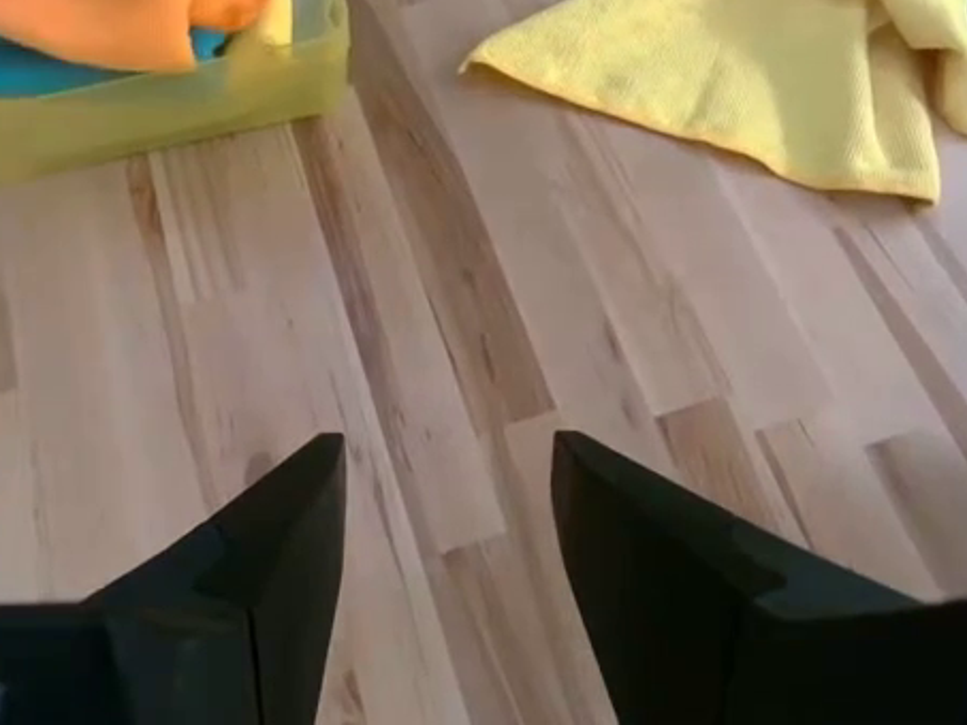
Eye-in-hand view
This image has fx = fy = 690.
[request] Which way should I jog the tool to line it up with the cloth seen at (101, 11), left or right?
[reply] Should be left.
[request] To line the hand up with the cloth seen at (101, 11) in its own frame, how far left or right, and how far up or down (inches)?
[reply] You'd move 6.1 inches left and 3.6 inches up.
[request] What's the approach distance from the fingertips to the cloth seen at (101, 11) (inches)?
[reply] Still 11.2 inches.
